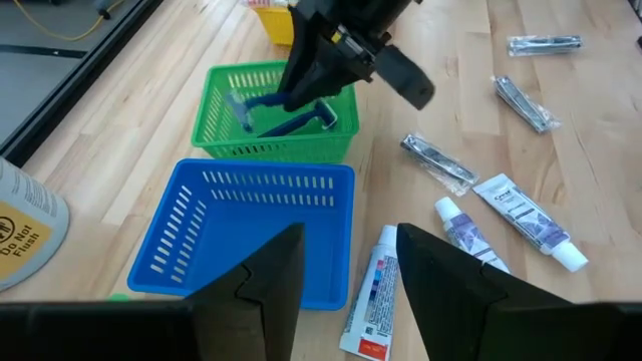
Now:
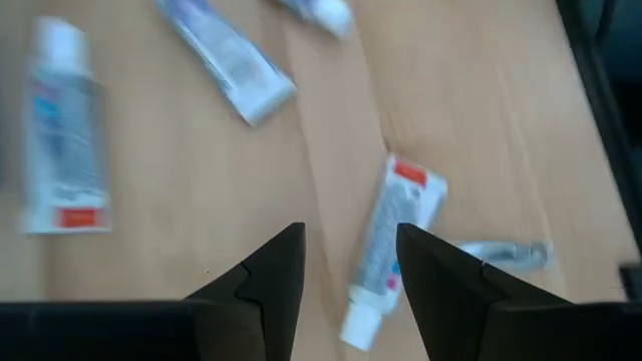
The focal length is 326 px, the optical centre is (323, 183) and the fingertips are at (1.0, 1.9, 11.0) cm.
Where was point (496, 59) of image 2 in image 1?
out of view
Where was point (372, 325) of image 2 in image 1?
out of view
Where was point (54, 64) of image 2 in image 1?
[387, 249]
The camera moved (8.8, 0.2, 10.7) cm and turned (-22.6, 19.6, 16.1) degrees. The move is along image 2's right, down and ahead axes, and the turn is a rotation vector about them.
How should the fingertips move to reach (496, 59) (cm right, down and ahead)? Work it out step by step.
Match in image 1: out of view, so can't triangulate
Depth by eye ≈ 22.0 cm
Right of the camera ≈ 11.8 cm
Down from the camera ≈ -8.5 cm
Offset = (right, down, depth) - fingertips = (11.8, -8.5, 22.0) - (1.0, 1.9, 11.0) = (10.8, -10.4, 11.0) cm
Between the fingers? no
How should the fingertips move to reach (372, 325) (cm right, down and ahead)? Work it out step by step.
Match in image 1: out of view, so can't triangulate
Depth by eye ≈ 15.9 cm
Right of the camera = (x - centre x) × depth / focal length = (372 - 323) × 15.9 / 326 = 2.4 cm
Down from the camera = (y - centre y) × depth / focal length = (325 - 183) × 15.9 / 326 = 6.9 cm
Offset = (right, down, depth) - fingertips = (2.4, 6.9, 15.9) - (1.0, 1.9, 11.0) = (1.4, 5.0, 4.9) cm
Between the fingers? no
